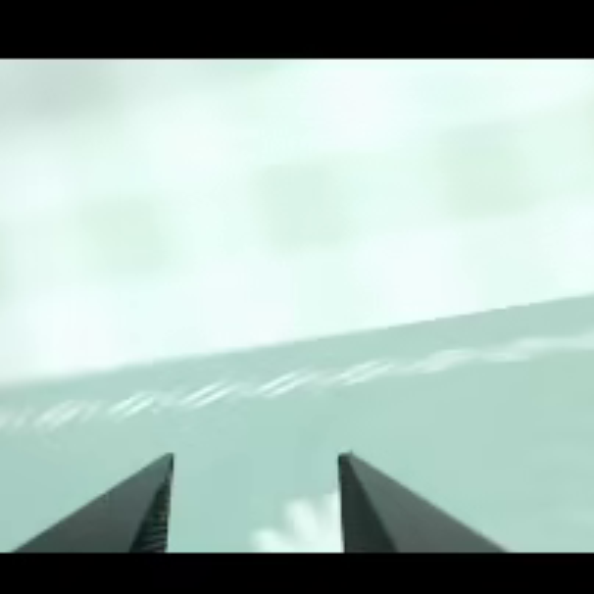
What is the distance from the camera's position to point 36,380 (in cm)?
30.6

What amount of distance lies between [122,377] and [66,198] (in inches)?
3.42

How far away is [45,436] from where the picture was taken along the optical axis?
305 millimetres

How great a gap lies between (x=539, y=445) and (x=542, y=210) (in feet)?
0.349

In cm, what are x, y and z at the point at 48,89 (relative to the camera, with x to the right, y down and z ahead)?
(-11.4, -9.5, 31.1)

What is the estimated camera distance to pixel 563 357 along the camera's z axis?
0.312m

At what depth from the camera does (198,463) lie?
1.007 feet

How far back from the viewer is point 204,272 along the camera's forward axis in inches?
12.17

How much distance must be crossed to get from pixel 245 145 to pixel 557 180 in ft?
0.461

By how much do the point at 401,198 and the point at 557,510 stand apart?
159 millimetres

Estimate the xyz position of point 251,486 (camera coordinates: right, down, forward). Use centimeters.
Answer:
(-2.1, 8.8, 30.8)

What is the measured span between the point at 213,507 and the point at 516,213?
0.632 feet

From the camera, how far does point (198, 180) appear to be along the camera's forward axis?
311 millimetres

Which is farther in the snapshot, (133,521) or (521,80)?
(521,80)

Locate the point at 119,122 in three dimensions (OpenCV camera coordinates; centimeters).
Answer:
(-8.2, -8.0, 31.1)

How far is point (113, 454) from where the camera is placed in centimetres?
30.6

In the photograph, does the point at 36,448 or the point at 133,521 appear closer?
the point at 133,521

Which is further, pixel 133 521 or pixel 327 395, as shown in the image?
pixel 327 395

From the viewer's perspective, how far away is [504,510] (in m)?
0.310

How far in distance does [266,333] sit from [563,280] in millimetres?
135

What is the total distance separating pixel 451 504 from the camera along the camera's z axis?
1.015 feet
